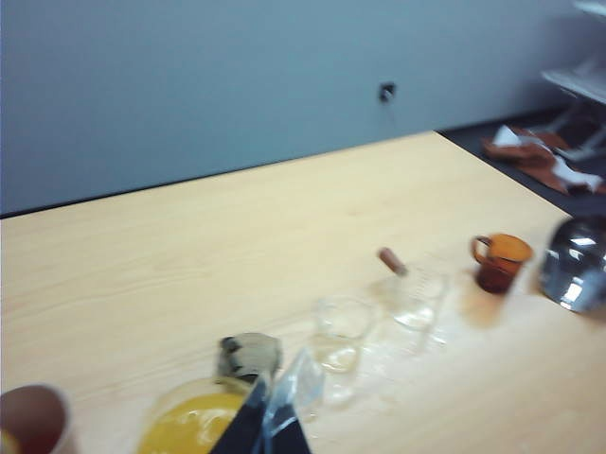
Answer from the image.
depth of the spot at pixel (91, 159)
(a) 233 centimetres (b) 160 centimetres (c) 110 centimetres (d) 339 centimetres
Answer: (b) 160 centimetres
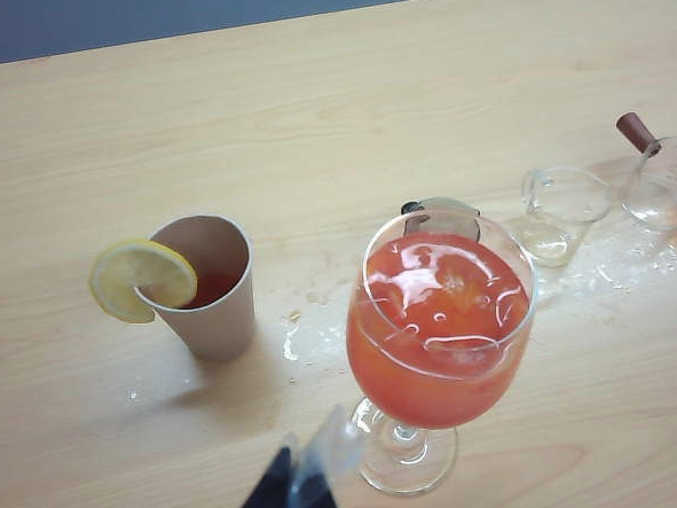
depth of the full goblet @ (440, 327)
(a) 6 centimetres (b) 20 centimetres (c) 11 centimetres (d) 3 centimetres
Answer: (b) 20 centimetres
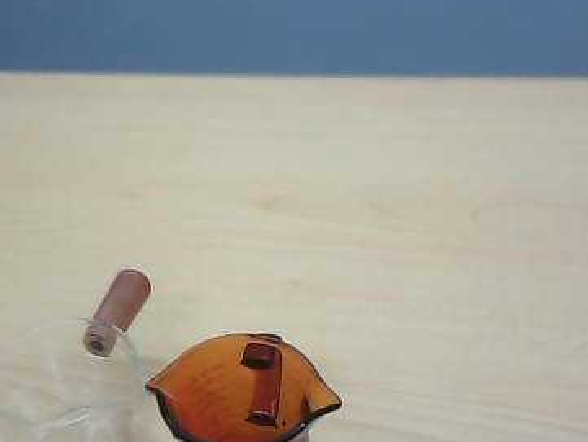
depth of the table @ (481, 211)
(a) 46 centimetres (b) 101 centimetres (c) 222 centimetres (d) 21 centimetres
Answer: (a) 46 centimetres
